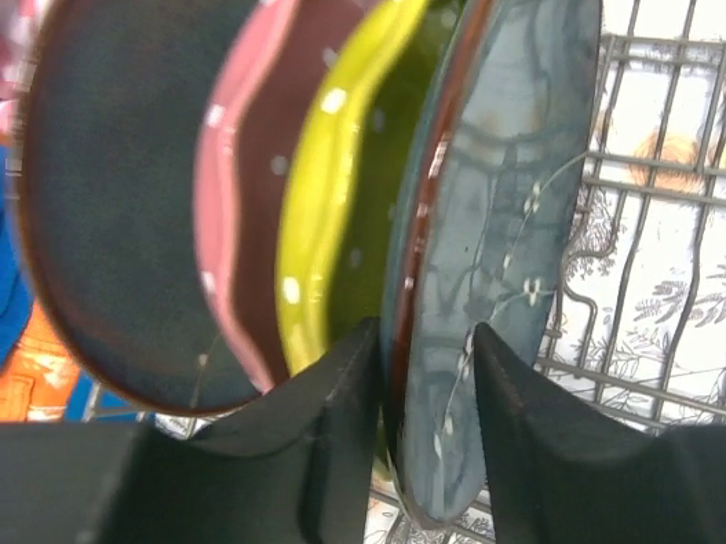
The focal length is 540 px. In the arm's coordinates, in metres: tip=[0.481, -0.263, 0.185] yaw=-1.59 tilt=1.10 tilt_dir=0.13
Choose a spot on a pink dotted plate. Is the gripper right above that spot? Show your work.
Pink dotted plate: at (292, 36)
Spot straight below the gripper: (425, 333)
Offset right in the picture: about -0.031 m
Offset up in the picture: about 0.079 m
Picture right, in the arm's axes = (cos(yaw), sin(yaw)) = (cos(-1.59), sin(-1.59)) = (-0.019, -1.000)
Picture up, in the arm's axes = (-sin(yaw), cos(yaw)) = (1.000, -0.019)
Move = offset right * picture right + offset up * picture up = -0.031 * (-0.019, -1.000) + 0.079 * (1.000, -0.019) = (0.080, 0.029) m
New position = tip + move = (0.481, -0.263) + (0.080, 0.029) = (0.561, -0.234) m
Distance to move = sqrt(0.080^2 + 0.029^2) = 0.085 m
Lined up (within 0.02 m)? 0.085 >= 0.02, so no
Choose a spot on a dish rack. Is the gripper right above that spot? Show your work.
Dish rack: at (708, 70)
Spot straight below the gripper: (425, 333)
Offset right in the picture: about 0.113 m
Offset up in the picture: about 0.149 m
Picture right, in the arm's axes = (cos(yaw), sin(yaw)) = (cos(-1.59), sin(-1.59)) = (-0.019, -1.000)
Picture up, in the arm's axes = (-sin(yaw), cos(yaw)) = (1.000, -0.019)
Move = offset right * picture right + offset up * picture up = 0.113 * (-0.019, -1.000) + 0.149 * (1.000, -0.019) = (0.147, -0.116) m
New position = tip + move = (0.481, -0.263) + (0.147, -0.116) = (0.628, -0.379) m
Distance to move = sqrt(0.147^2 + (-0.116)^2) = 0.187 m
Lined up (within 0.02 m)? 0.187 >= 0.02, so no
